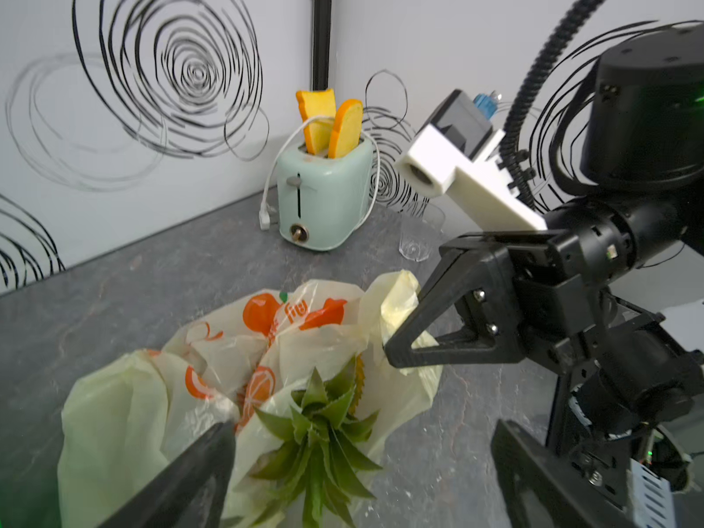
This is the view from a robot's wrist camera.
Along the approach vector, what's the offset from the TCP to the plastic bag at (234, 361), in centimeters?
15.2 cm more.
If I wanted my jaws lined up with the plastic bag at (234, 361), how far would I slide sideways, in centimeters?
I'd say 12.2 cm to the left.
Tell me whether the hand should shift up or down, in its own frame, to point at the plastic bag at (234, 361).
Shift down.
